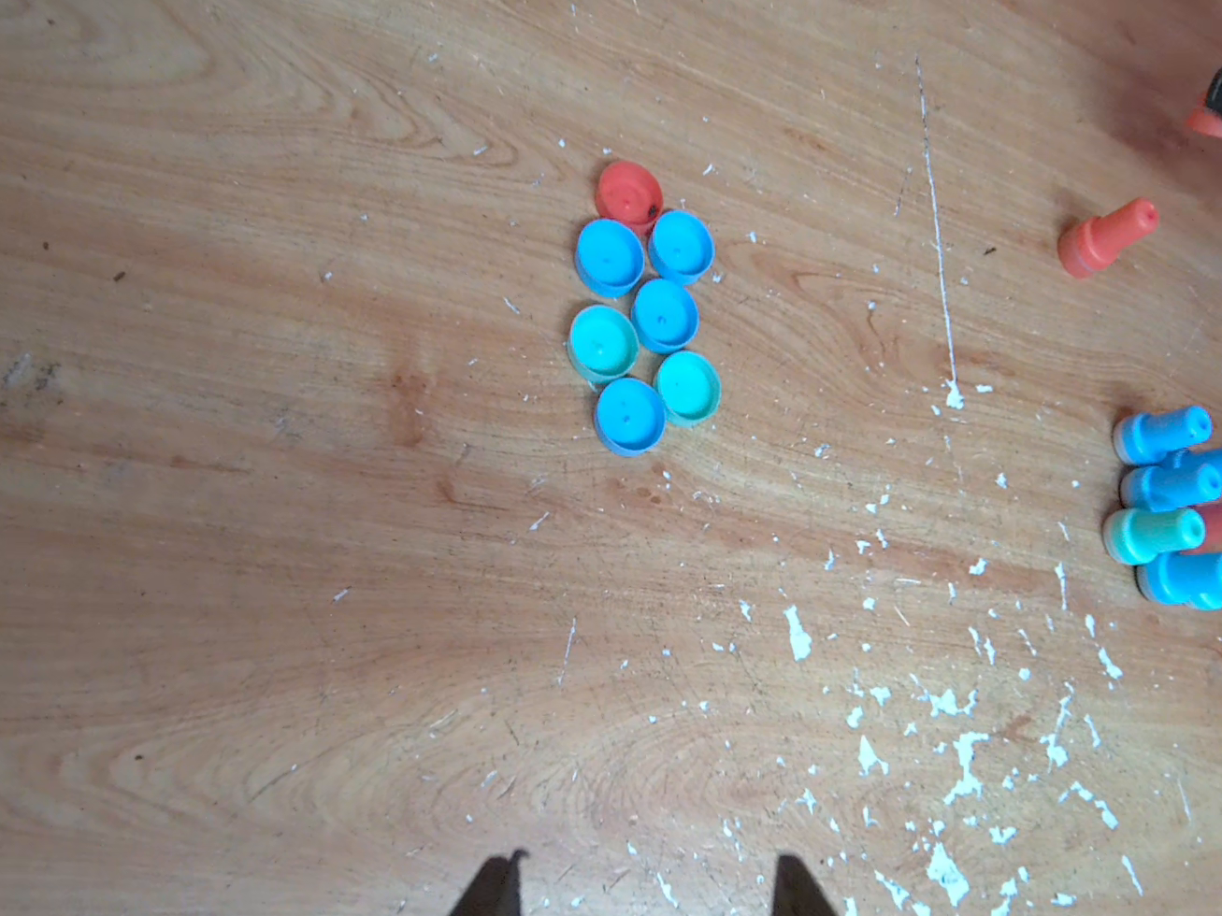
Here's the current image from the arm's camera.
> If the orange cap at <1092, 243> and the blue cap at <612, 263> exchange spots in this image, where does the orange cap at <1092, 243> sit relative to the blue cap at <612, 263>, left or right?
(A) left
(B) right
A
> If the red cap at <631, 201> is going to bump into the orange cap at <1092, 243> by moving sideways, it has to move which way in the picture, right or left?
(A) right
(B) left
A
